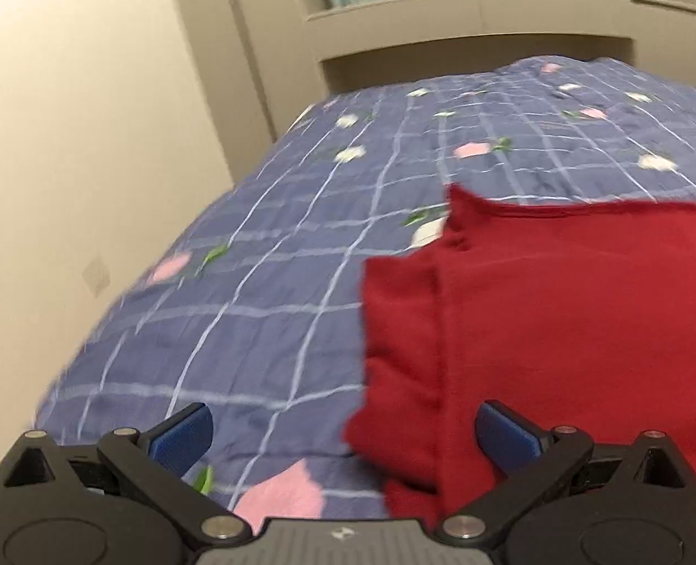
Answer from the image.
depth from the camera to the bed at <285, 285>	11.2 inches
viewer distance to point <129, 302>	12.9 inches
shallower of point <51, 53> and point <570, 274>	Point <570, 274>
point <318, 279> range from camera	11.2 inches
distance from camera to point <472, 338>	6.9 inches
